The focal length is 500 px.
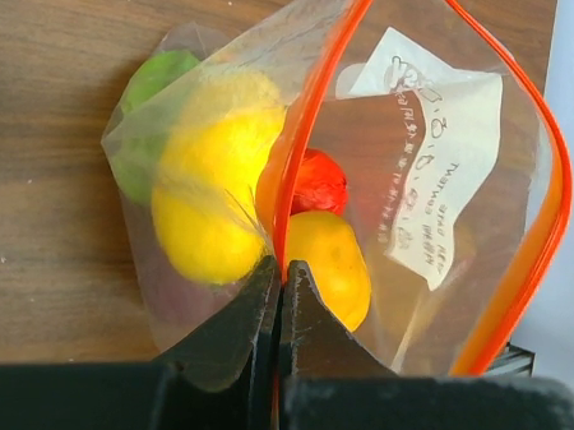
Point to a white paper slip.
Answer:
(433, 171)

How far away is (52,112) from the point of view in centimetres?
29.3

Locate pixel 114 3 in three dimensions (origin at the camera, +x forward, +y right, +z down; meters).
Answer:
(0.301, -0.106, -0.129)

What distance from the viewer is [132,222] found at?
1.066 ft

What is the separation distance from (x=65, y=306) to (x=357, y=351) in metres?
0.28

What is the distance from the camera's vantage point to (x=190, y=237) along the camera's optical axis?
0.704 ft

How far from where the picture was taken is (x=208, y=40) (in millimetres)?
339

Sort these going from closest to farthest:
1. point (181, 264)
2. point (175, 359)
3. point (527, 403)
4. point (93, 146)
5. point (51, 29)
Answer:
point (527, 403) < point (175, 359) < point (181, 264) < point (51, 29) < point (93, 146)

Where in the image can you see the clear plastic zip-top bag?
(184, 311)

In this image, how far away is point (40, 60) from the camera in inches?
11.19

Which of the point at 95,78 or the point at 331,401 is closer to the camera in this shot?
the point at 331,401

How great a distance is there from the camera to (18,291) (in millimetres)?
301

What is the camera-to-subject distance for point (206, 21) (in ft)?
1.10

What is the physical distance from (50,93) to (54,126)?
1.9 centimetres

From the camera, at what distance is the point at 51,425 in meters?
0.03

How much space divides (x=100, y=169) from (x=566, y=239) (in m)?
0.61

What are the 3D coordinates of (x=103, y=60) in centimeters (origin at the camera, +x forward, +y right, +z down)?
(30.4, -11.2, -9.5)

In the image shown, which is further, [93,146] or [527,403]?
[93,146]

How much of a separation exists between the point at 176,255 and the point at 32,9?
17.2 cm
